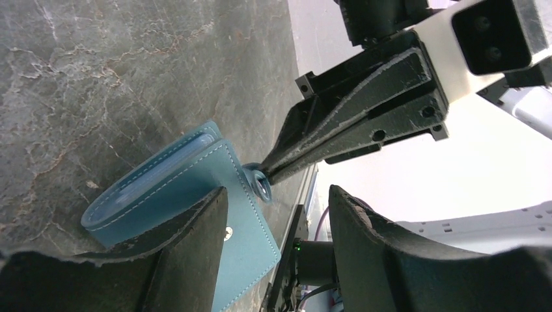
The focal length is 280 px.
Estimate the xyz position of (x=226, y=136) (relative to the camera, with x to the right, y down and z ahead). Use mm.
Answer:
(-48, -18, 250)

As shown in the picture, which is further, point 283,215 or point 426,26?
point 283,215

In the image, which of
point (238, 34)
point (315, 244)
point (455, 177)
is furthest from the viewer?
point (455, 177)

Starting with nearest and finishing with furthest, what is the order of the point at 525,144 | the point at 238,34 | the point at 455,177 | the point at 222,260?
the point at 222,260
the point at 238,34
the point at 525,144
the point at 455,177

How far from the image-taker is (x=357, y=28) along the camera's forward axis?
0.241m

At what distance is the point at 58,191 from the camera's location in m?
0.112

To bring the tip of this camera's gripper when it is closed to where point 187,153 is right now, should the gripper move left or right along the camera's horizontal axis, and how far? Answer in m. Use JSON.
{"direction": "left", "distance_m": 0.045}

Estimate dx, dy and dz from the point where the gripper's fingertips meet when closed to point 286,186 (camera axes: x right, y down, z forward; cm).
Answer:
(1.2, 2.6, 27.9)

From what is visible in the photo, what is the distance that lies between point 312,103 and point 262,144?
13.3 cm

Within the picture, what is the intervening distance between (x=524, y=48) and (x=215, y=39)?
0.685 feet

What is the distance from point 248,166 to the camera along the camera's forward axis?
0.170 metres

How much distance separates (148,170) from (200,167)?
0.026 metres

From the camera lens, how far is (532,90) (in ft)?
0.736

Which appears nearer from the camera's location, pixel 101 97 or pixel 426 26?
pixel 101 97

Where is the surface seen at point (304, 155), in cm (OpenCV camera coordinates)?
(1.5, -0.1, 17.6)

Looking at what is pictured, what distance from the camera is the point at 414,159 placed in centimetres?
61.9

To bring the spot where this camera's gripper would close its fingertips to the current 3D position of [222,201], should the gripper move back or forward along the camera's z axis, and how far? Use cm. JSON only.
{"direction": "back", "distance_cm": 1.8}

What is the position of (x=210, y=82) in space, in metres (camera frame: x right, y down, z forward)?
(-0.057, -0.061, 0.228)

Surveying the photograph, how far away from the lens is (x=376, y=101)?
6.72 inches

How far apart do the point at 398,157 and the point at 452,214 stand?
0.200 meters

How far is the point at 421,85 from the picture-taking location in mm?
170

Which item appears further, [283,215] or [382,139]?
[283,215]

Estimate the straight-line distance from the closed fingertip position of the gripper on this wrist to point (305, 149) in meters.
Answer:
0.039

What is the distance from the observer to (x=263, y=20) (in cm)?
36.1

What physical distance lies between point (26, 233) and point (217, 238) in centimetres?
6.8

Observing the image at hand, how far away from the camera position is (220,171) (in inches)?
5.73

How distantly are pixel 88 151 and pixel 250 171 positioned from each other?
8.0 cm
